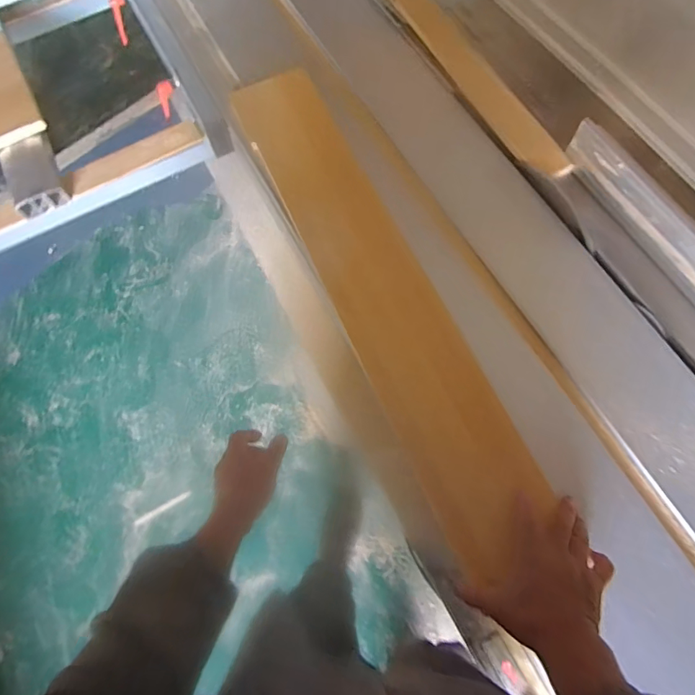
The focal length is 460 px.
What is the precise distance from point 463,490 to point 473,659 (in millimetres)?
378

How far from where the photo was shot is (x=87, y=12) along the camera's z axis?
1.091 meters

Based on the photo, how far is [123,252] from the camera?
184.0 centimetres

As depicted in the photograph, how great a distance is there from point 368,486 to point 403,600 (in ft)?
1.066

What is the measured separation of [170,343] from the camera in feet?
5.519

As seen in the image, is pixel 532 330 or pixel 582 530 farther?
pixel 532 330

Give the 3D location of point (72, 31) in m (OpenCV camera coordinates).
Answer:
(-1.203, -1.382, 2.033)

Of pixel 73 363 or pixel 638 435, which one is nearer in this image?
pixel 638 435

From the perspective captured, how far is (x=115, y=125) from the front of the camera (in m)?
1.377

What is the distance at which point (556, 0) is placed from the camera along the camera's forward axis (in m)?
0.877

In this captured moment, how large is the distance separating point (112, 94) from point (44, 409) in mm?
1485

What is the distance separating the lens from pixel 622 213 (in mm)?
700

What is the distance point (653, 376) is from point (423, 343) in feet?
1.045

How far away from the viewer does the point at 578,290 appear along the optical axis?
703 millimetres

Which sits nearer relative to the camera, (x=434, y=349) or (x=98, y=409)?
(x=434, y=349)

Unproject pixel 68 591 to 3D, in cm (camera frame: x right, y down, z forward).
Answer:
(-82.8, 72.5, 137.8)

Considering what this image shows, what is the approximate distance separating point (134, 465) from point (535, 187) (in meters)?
1.427

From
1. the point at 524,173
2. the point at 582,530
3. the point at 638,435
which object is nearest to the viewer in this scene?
the point at 582,530

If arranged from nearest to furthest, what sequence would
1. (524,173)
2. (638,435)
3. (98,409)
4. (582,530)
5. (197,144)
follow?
(582,530)
(638,435)
(524,173)
(197,144)
(98,409)

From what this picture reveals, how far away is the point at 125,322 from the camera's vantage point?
5.671 feet

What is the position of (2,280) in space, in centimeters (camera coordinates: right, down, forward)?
(-101.6, -19.6, 136.6)

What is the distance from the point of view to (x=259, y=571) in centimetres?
135.7

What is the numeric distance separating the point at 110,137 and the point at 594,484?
1506 millimetres
